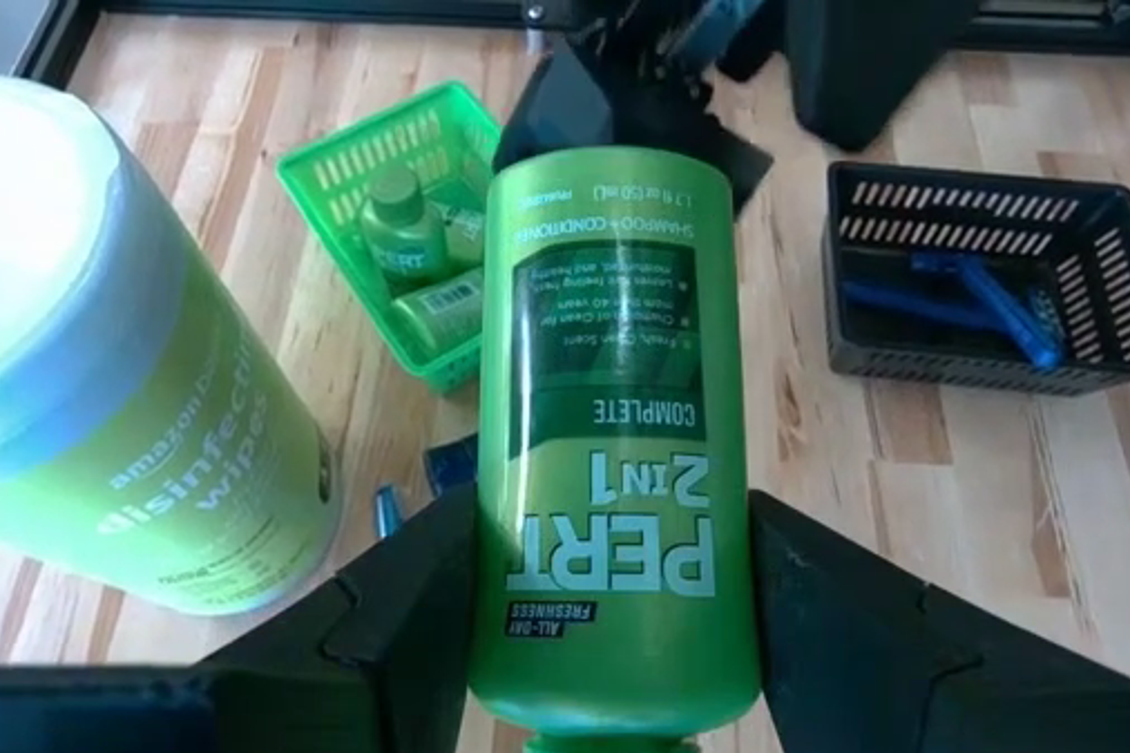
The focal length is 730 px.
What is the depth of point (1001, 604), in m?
0.34
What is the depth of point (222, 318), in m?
0.22
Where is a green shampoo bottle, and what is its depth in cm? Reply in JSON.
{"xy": [613, 649], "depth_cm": 8.9}
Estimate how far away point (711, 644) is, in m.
0.09
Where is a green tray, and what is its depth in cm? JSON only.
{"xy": [434, 132], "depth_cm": 40.8}
